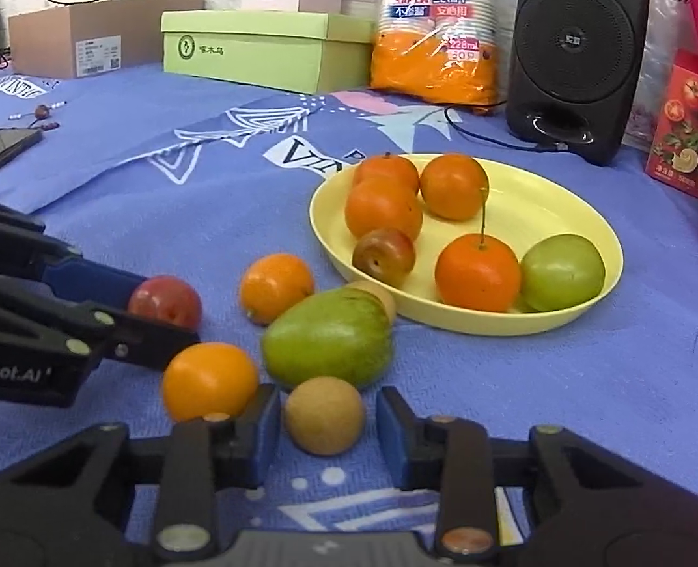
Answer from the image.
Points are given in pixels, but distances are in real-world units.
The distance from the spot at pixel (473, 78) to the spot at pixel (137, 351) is 47.7 cm.
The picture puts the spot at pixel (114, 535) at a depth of 5.2 cm.
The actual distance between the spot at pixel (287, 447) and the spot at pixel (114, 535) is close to 11.2 cm.
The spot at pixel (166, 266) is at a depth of 24.8 cm.
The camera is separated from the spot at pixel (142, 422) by 16.5 cm.
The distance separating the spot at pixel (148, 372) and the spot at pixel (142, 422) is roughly 2.7 cm.
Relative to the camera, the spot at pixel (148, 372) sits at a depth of 18.6 cm.
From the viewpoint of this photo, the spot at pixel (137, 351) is 16.6 cm away.
